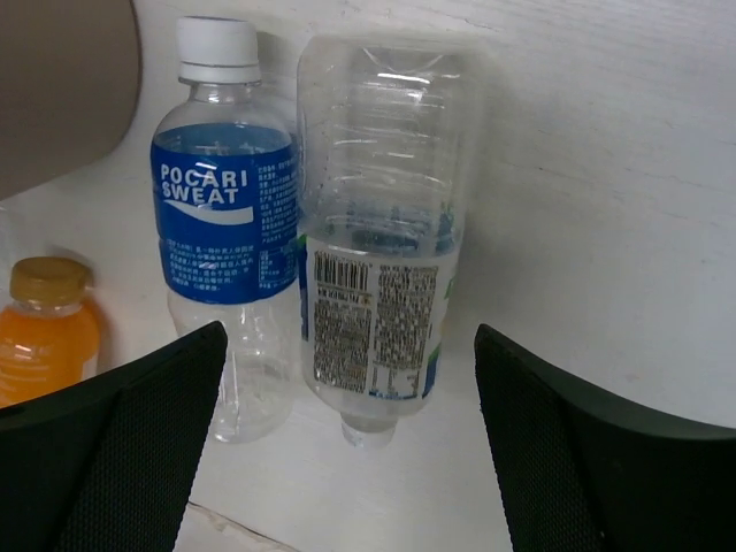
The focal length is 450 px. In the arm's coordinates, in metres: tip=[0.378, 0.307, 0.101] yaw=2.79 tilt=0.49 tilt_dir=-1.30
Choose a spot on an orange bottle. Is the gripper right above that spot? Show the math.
Orange bottle: at (50, 332)
Spot straight below the gripper: (373, 293)
Gap right in the image ≈ -0.223 m
Gap up in the image ≈ -0.080 m
Image right, in the arm's axes = (cos(yaw), sin(yaw)) = (cos(2.79), sin(2.79)) = (-0.939, 0.344)
Image up, in the arm's axes = (-sin(yaw), cos(yaw)) = (-0.344, -0.939)
Move = gap right * image right + gap up * image up = -0.223 * (-0.939, 0.344) + (-0.080) * (-0.344, -0.939) = (0.237, -0.002) m
Goal = tip + move = (0.378, 0.307) + (0.237, -0.002) = (0.615, 0.305) m
Length of the move = sqrt(0.237^2 + (-0.002)^2) = 0.237 m
Lined up (within 0.02 m)? 0.237 >= 0.02, so no
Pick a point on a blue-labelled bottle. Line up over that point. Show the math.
Blue-labelled bottle: at (223, 160)
Spot straight below the gripper: (373, 293)
Gap right in the image ≈ -0.063 m
Gap up in the image ≈ 0.045 m
Image right, in the arm's axes = (cos(yaw), sin(yaw)) = (cos(2.79), sin(2.79)) = (-0.939, 0.344)
Image up, in the arm's axes = (-sin(yaw), cos(yaw)) = (-0.344, -0.939)
Move = gap right * image right + gap up * image up = -0.063 * (-0.939, 0.344) + 0.045 * (-0.344, -0.939) = (0.044, -0.064) m
Goal = tip + move = (0.378, 0.307) + (0.044, -0.064) = (0.422, 0.243) m
Length of the move = sqrt(0.044^2 + (-0.064)^2) = 0.078 m
Lined up to begin with (within 0.02 m)? 0.078 >= 0.02, so no
